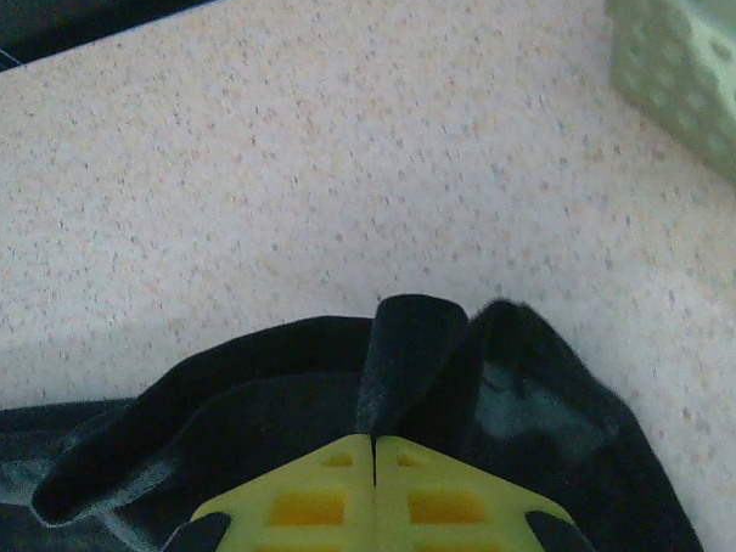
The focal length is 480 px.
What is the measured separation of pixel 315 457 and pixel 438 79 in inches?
9.08

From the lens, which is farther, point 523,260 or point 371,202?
point 371,202

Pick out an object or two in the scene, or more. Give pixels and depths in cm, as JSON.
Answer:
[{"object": "pale green lattice basket", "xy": [696, 73], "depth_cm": 16.5}]

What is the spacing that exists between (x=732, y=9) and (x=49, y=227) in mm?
400

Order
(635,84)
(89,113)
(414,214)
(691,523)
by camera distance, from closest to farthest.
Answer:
(691,523) → (635,84) → (414,214) → (89,113)

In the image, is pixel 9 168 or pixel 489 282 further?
pixel 9 168

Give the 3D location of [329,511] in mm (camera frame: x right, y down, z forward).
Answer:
(-6, 36, 71)

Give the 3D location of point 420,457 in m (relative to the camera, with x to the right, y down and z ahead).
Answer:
(0.009, 0.031, 0.079)

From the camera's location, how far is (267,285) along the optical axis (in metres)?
0.271

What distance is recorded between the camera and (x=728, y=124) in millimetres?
171

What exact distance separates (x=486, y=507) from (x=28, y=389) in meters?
0.361

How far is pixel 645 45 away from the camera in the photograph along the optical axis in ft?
0.586

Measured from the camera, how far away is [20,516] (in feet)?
0.976

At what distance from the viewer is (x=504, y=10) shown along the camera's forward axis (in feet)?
0.831

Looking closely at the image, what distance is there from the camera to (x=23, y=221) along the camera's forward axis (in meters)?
0.358

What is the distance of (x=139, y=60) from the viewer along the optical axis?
0.347 metres

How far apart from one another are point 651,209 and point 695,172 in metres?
0.024

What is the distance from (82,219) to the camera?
1.102 ft
